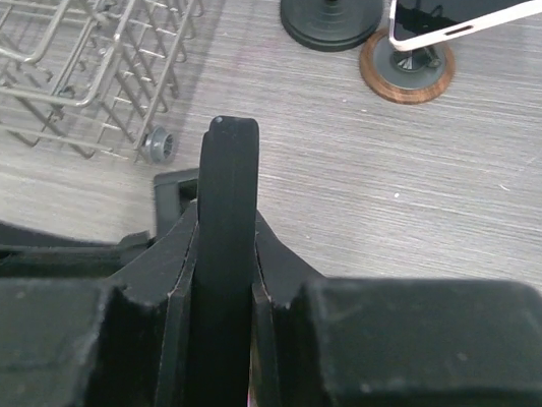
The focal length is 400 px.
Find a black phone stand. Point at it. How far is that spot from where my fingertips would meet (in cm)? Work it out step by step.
Where the fingertips would meet: pixel (224, 219), depth ≈ 14.9 cm
Black phone stand: pixel (330, 6), depth ≈ 41.9 cm
Forward = object depth - fingertip depth = 41.9 - 14.9 = 27.0 cm
Right of the fingertips ≈ 10.7 cm
Down from the fingertips ≈ -19.2 cm
Straight-line distance = √(forward² + right² + down²) = √(27.0² + 10.7² + (-19.2)²) = 34.8 cm
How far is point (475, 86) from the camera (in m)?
0.393
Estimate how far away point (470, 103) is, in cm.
38.8
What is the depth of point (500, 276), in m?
0.333
